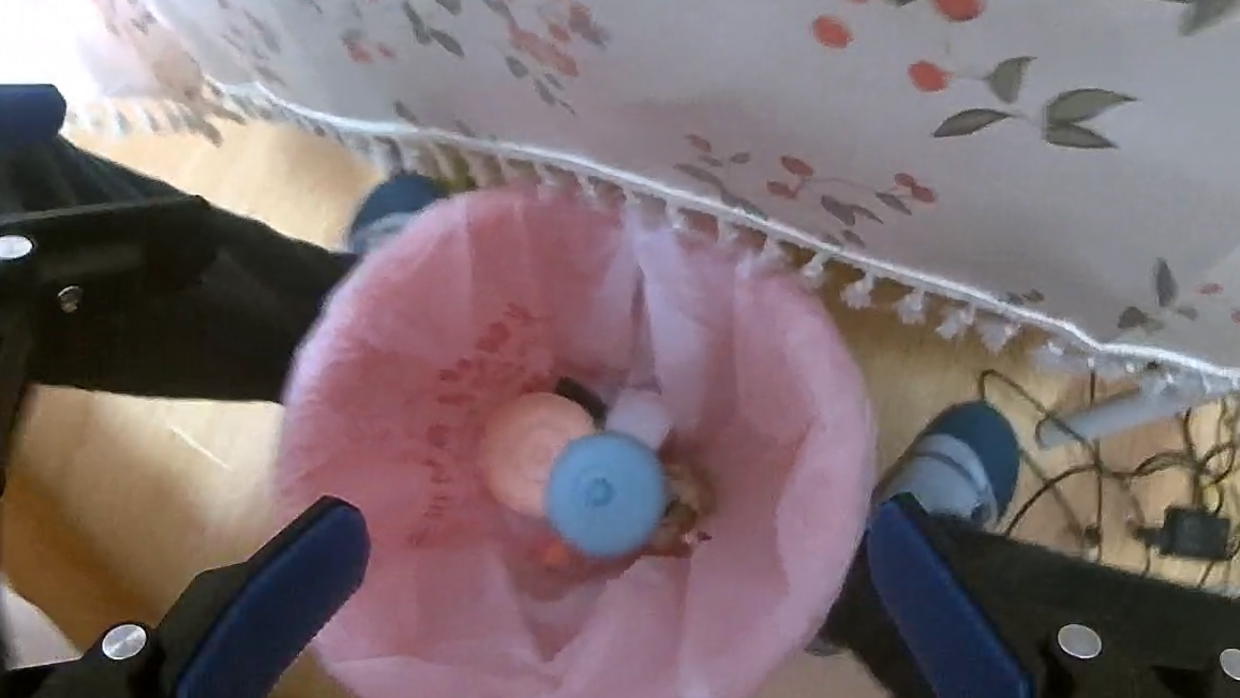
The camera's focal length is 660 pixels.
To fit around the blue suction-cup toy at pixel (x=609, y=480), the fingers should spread 3.6 inches.
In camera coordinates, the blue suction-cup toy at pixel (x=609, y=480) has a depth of 19.0 inches.
